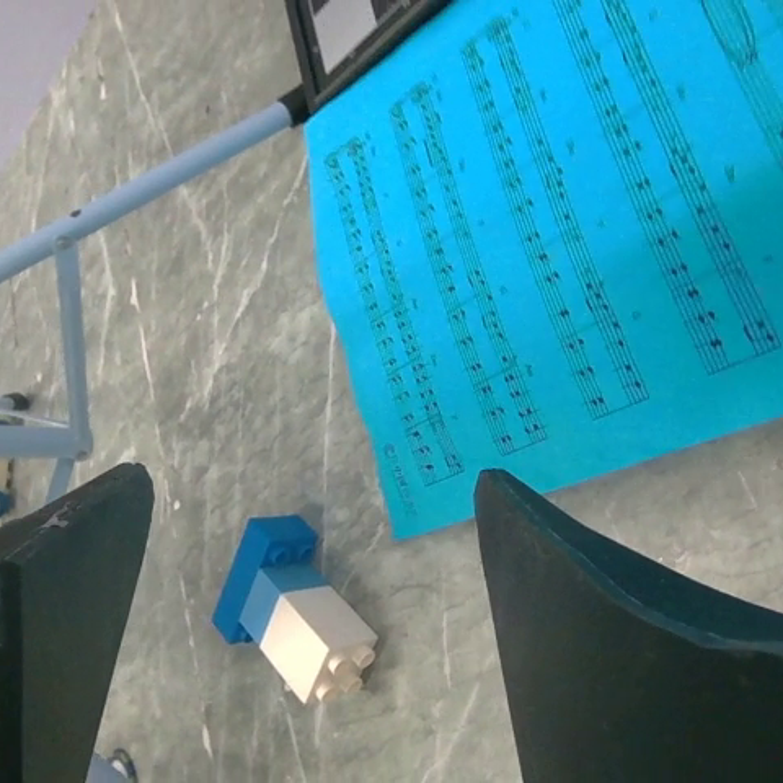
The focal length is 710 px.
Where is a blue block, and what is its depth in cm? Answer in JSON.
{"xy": [281, 579], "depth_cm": 33.8}
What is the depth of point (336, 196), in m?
0.350
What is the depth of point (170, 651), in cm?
45.2
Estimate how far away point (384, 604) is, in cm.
32.5
